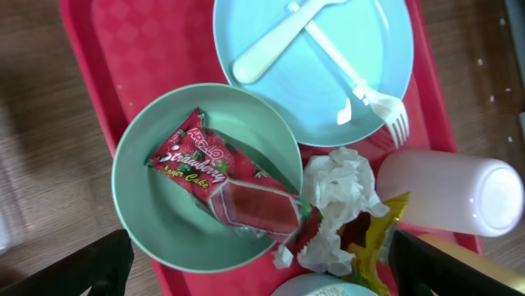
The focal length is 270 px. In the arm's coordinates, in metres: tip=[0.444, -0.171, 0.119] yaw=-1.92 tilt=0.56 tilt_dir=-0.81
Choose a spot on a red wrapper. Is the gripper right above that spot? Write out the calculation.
Red wrapper: pixel (248, 201)
Going straight down, the gripper lands at: (230, 208)
Gap right in the picture: about 0.011 m
Gap up in the picture: about 0.005 m
Picture right, in the arm's axes = (cos(yaw), sin(yaw)) = (cos(-1.92), sin(-1.92)) = (-0.342, -0.940)
Picture up, in the arm's axes = (-sin(yaw), cos(yaw)) = (0.940, -0.342)
Move = gap right * picture right + gap up * picture up = 0.011 * (-0.342, -0.940) + 0.005 * (0.940, -0.342) = (0.001, -0.012) m
Goal = tip + move = (0.444, -0.171) + (0.001, -0.012) = (0.445, -0.183) m
Length of the move = sqrt(0.001^2 + (-0.012)^2) = 0.012 m
Lined up (within 0.02 m)? 0.012 < 0.02, so yes
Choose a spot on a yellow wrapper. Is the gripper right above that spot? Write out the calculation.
Yellow wrapper: pixel (363, 263)
Going straight down, the gripper lands at: (230, 208)
Gap right in the picture: about 0.110 m
Gap up in the picture: about -0.051 m
Picture right, in the arm's axes = (cos(yaw), sin(yaw)) = (cos(-1.92), sin(-1.92)) = (-0.342, -0.940)
Picture up, in the arm's axes = (-sin(yaw), cos(yaw)) = (0.940, -0.342)
Move = gap right * picture right + gap up * picture up = 0.110 * (-0.342, -0.940) + (-0.051) * (0.940, -0.342) = (-0.086, -0.086) m
Goal = tip + move = (0.444, -0.171) + (-0.086, -0.086) = (0.358, -0.257) m
Length of the move = sqrt((-0.086)^2 + (-0.086)^2) = 0.122 m
Lined up (within 0.02 m)? 0.122 >= 0.02, so no
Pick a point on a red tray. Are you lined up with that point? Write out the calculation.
Red tray: pixel (141, 39)
Going straight down, the gripper lands at: (230, 208)
Gap right in the picture: about -0.061 m
Gap up in the picture: about 0.119 m
Picture right, in the arm's axes = (cos(yaw), sin(yaw)) = (cos(-1.92), sin(-1.92)) = (-0.342, -0.940)
Picture up, in the arm's axes = (-sin(yaw), cos(yaw)) = (0.940, -0.342)
Move = gap right * picture right + gap up * picture up = -0.061 * (-0.342, -0.940) + 0.119 * (0.940, -0.342) = (0.133, 0.017) m
Goal = tip + move = (0.444, -0.171) + (0.133, 0.017) = (0.577, -0.154) m
Length of the move = sqrt(0.133^2 + 0.017^2) = 0.134 m
Lined up (within 0.02 m)? 0.134 >= 0.02, so no
